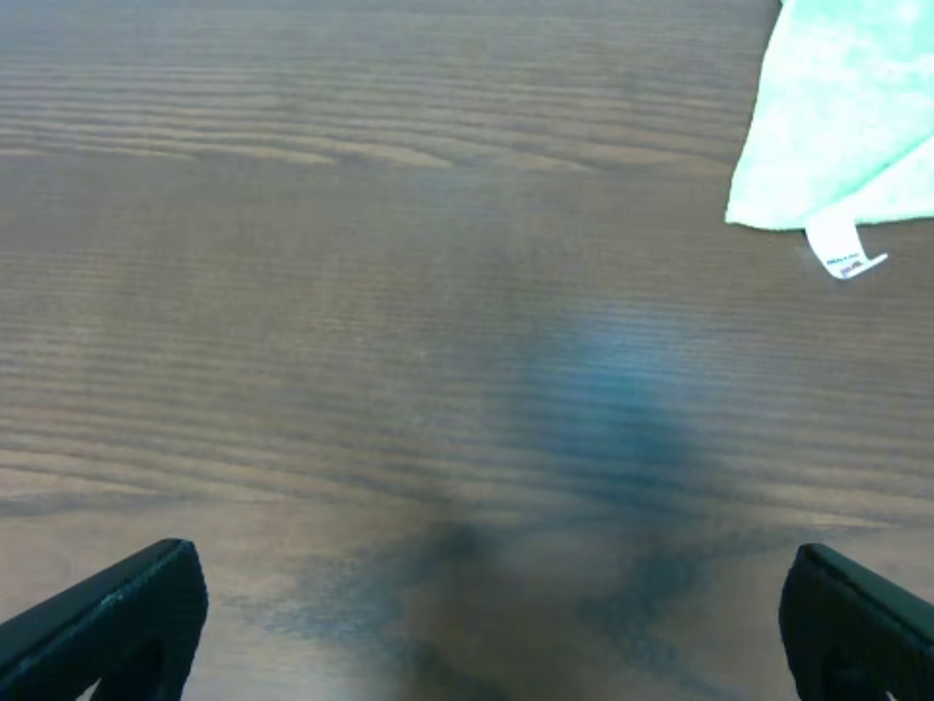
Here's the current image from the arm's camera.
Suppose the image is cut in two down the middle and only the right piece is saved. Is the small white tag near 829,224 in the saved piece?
yes
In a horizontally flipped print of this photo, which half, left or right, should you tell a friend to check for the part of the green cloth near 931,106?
left
